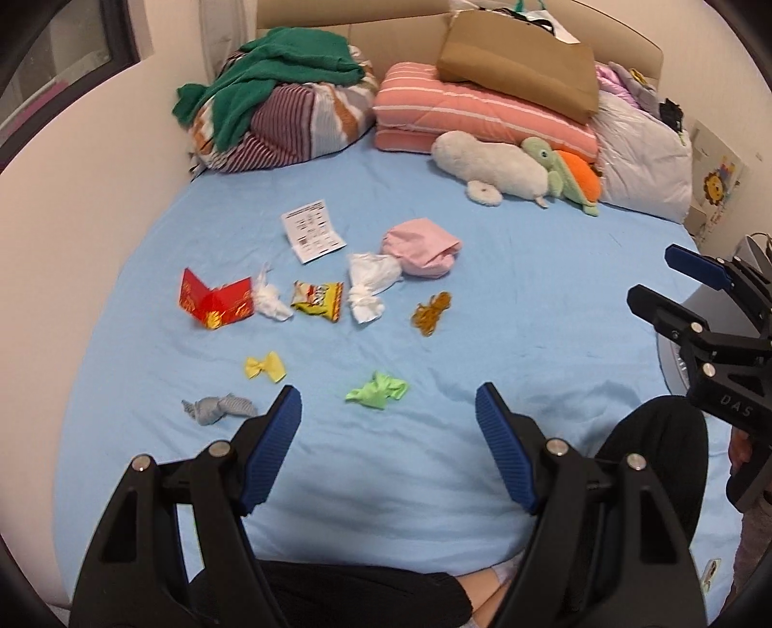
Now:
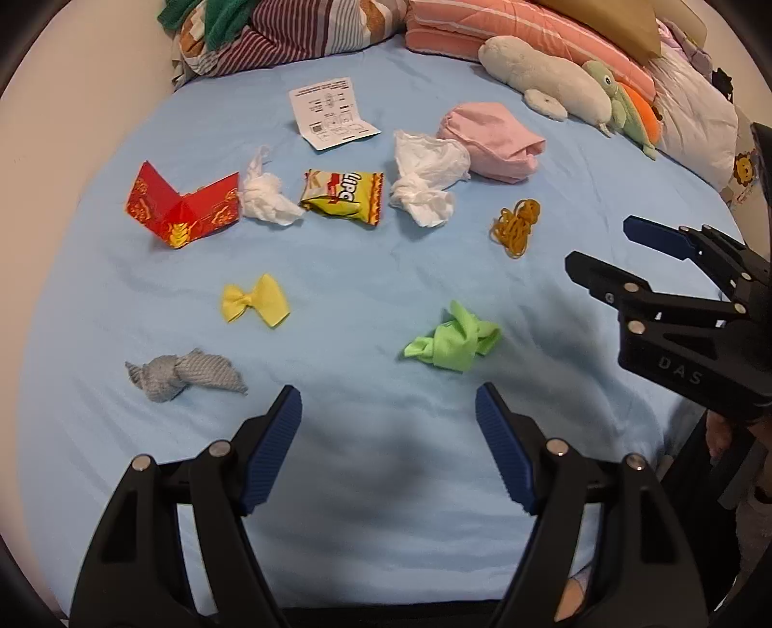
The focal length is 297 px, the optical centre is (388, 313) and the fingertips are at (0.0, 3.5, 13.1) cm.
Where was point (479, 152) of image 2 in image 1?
[406, 262]
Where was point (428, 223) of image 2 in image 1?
[366, 319]
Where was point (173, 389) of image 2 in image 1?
[215, 416]
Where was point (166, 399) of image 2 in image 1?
[209, 423]
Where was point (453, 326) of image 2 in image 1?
[374, 382]
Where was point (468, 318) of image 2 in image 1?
[380, 377]
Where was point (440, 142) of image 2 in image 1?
[380, 257]
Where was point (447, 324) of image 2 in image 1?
[372, 381]
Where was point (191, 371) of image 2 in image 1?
[228, 405]
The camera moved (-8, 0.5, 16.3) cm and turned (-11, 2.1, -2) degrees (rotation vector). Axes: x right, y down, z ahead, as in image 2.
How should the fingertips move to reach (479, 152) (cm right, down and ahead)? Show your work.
Same point in image 1: (406, 262)
Lens distortion: too large to triangulate
Depth ≈ 26.4 cm
Right of the camera ≈ 9.5 cm
Down from the camera ≈ -16.7 cm
Offset = (right, down, depth) - fingertips = (9.5, -16.7, 26.4) - (0.0, 3.5, 13.1) = (9.5, -20.2, 13.3) cm
Between the fingers? no
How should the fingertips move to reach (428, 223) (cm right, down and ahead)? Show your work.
Same point in image 1: (366, 319)
Lens distortion: small
Corrected for the turn = (366, 319) rotated by (11, -2.1, 2) degrees = (355, 260)
Disparity in x = 355 - 428 = -73 px
Pixels from centre = 355 - 388 = -33 px
Depth = (focal length * move right - pixels from centre * move ahead) / disparity = (297 * (-8) - (-33) * 16.3) / (-73) = (-2376 - (-537.9)) / (-73) = -1838.1 / (-73) = 25.2 cm
Right of the camera ≈ 3.6 cm
Down from the camera ≈ -7.9 cm
Offset = (right, down, depth) - fingertips = (3.6, -7.9, 25.2) - (0.0, 3.5, 13.1) = (3.6, -11.4, 12.1) cm
Between the fingers? no
